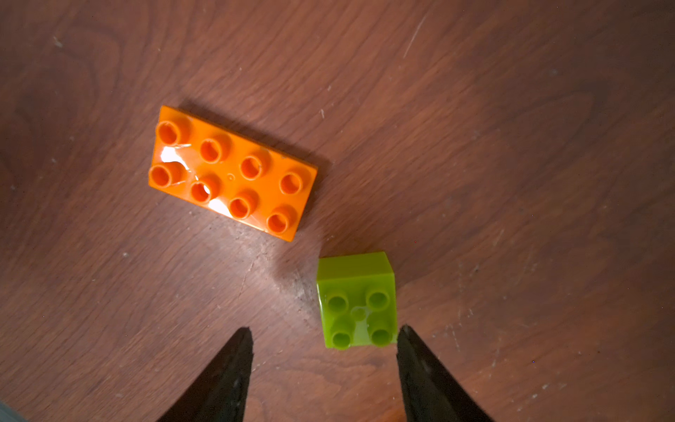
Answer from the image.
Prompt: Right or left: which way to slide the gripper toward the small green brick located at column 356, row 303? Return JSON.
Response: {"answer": "right"}

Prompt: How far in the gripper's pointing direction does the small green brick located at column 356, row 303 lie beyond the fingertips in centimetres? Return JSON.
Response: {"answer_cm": 0.9}

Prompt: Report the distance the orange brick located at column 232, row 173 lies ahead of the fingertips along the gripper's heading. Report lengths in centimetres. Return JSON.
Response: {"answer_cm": 3.1}

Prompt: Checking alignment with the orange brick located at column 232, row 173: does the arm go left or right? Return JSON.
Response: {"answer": "left"}

